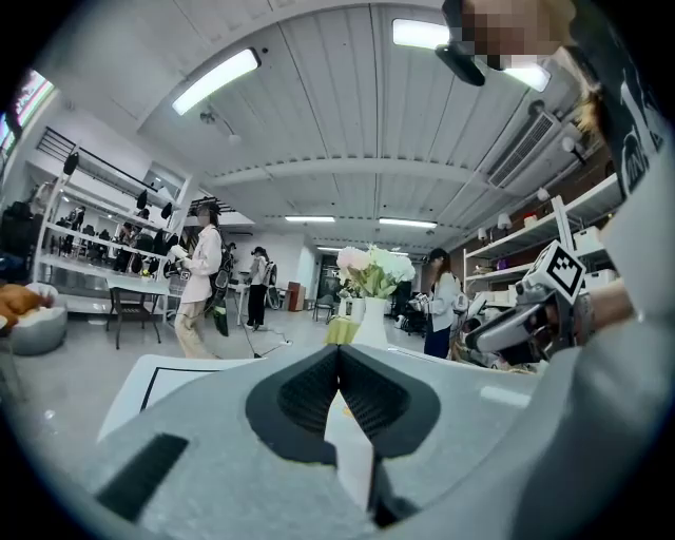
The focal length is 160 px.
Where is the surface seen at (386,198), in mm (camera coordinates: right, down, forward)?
(1040, -1424, 3140)

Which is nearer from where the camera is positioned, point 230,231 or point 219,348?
point 219,348

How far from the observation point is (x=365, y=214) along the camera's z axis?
397.4 centimetres

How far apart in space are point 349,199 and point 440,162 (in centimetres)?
196.4

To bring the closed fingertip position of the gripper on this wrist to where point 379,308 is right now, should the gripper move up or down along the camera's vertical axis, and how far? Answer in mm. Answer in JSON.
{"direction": "down", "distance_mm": 54}

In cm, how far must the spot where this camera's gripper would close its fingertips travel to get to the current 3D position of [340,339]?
162.9

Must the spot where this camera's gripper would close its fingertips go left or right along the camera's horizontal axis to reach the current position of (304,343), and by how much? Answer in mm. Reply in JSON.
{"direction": "left", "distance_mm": 562}

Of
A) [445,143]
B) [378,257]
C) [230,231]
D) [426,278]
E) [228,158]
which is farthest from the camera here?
[230,231]

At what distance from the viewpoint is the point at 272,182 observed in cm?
299.1

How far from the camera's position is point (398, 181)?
2556mm

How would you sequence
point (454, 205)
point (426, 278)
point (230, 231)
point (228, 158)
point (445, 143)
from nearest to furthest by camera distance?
point (445, 143) → point (228, 158) → point (454, 205) → point (426, 278) → point (230, 231)

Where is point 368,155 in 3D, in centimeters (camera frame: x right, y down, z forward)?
(47.1, -166.7, 209.5)

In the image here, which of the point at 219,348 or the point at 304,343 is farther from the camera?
the point at 304,343

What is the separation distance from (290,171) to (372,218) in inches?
97.20

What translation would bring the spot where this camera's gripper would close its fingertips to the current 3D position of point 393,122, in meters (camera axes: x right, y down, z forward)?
(0.677, -1.789, 1.369)

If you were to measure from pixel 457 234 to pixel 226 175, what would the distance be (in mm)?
5984

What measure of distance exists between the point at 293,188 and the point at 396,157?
84.01 inches

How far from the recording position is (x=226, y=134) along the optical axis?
1702 millimetres

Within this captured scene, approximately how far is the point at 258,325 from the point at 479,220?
550.0 cm

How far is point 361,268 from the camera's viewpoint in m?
0.376

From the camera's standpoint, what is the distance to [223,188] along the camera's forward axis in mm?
3055

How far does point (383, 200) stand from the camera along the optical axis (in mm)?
3238

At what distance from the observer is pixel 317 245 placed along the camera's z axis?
5.380 meters

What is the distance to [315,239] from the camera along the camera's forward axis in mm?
5539

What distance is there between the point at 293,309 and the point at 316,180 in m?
3.934

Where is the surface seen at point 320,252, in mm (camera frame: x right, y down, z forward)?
(-586, -462, 5389)

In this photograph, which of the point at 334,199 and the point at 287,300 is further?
the point at 287,300
